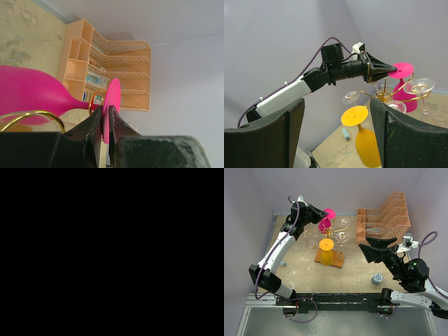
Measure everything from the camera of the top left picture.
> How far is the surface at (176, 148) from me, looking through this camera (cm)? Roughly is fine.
3 centimeters
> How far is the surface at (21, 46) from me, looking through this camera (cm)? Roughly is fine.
41 centimeters
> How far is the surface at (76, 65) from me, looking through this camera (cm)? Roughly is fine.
56 centimeters
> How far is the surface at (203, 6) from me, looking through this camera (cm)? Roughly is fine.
49 centimeters
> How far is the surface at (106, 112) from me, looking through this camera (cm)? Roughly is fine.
13 centimeters
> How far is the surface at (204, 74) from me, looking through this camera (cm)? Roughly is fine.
67 centimeters
